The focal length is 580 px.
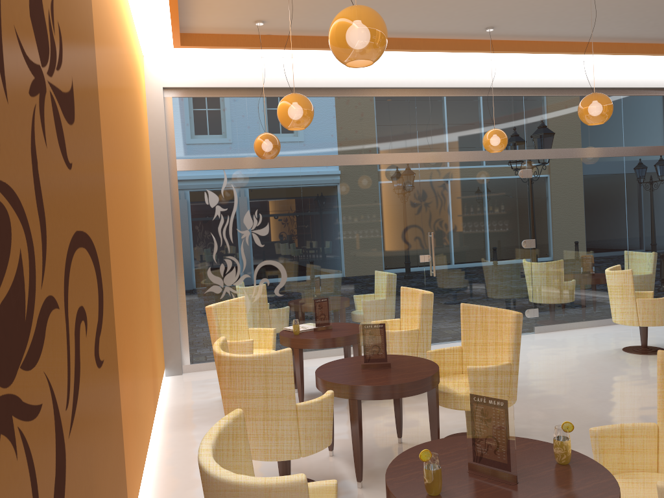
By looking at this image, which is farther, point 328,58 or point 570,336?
point 570,336

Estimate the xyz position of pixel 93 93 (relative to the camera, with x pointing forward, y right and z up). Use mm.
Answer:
(2851, -1182, 773)

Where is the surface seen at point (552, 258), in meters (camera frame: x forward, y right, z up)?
(8.33, 3.20, -0.14)

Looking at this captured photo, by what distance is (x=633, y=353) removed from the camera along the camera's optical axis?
6782mm

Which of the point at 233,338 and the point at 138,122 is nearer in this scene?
the point at 138,122

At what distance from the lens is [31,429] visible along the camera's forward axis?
1459 mm

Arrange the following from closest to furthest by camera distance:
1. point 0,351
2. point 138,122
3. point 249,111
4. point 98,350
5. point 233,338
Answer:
point 0,351 < point 98,350 < point 138,122 < point 233,338 < point 249,111

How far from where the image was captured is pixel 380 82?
756cm

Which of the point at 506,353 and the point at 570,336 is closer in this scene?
the point at 506,353

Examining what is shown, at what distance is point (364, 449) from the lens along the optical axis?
4.36 meters

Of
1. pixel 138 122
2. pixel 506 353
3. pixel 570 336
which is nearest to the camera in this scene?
pixel 506 353

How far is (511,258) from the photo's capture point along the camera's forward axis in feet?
26.8

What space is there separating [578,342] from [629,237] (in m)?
2.16

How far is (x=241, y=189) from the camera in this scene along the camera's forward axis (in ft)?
23.8

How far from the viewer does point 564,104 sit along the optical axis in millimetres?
8318

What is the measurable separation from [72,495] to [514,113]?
766cm

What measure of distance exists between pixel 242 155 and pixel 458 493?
5.76m

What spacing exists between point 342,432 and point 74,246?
10.5 ft

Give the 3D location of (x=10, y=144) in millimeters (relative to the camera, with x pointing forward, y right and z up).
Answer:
(1440, -806, 261)

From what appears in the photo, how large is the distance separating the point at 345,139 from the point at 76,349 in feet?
19.3

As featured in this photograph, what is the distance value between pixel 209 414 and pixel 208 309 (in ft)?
3.22

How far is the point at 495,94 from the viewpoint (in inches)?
317

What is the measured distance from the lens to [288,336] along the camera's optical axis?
5476 mm
